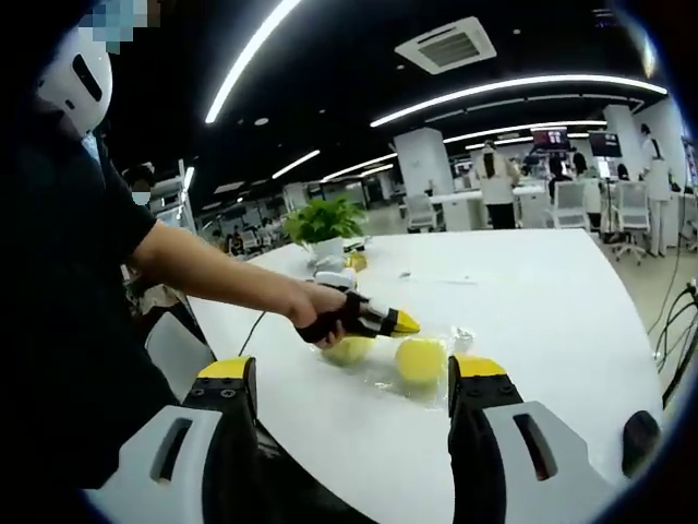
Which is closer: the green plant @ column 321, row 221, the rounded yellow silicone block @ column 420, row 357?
rounded yellow silicone block
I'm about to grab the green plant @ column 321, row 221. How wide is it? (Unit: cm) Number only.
17.4
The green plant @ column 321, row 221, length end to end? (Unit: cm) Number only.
36.0
